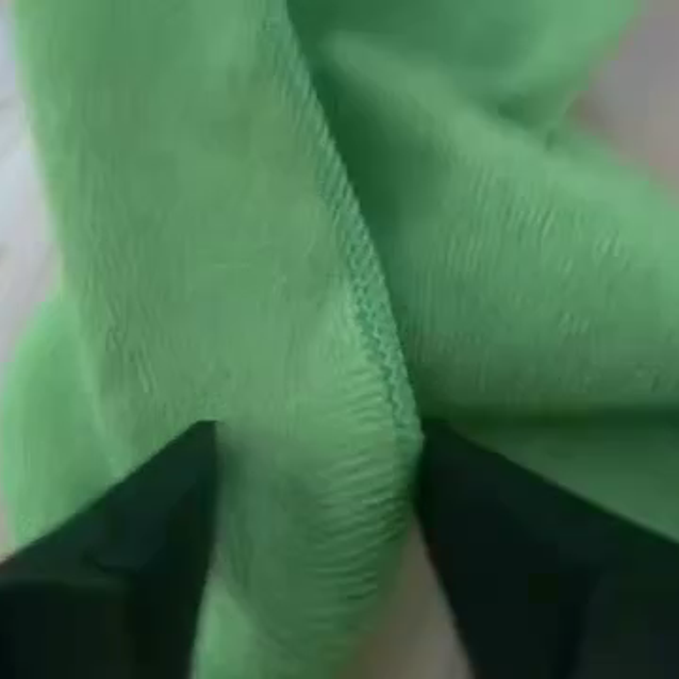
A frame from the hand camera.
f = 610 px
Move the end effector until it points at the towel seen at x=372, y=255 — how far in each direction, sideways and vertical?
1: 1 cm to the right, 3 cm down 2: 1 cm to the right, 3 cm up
2
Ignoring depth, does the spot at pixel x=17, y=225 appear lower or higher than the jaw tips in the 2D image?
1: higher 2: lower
1
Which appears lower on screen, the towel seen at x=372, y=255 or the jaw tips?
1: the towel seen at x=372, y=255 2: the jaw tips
2
